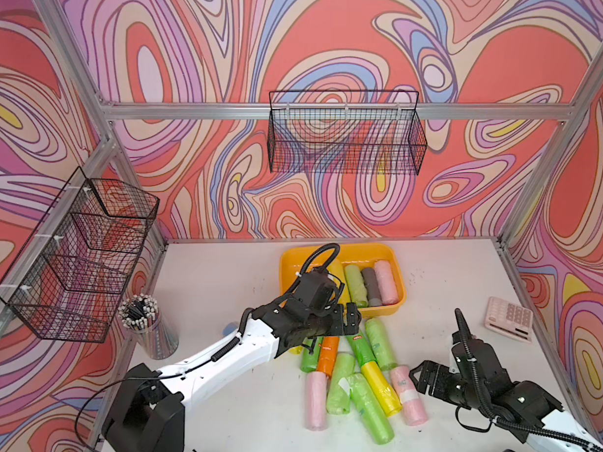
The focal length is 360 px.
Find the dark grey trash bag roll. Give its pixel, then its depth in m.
(370, 280), 1.068 m
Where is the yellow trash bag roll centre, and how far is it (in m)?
(379, 384), 0.872 m
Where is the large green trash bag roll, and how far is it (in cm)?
(378, 428), 80.7 cm
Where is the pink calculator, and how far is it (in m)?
(517, 321), 0.999 m
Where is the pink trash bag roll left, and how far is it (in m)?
(316, 383), 0.868 m
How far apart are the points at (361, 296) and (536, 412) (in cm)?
54.2
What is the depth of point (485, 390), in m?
0.594
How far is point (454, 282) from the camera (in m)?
1.119
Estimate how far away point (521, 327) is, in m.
0.985
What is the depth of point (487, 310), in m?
1.030
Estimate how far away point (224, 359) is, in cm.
50.4
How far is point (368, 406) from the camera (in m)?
0.833
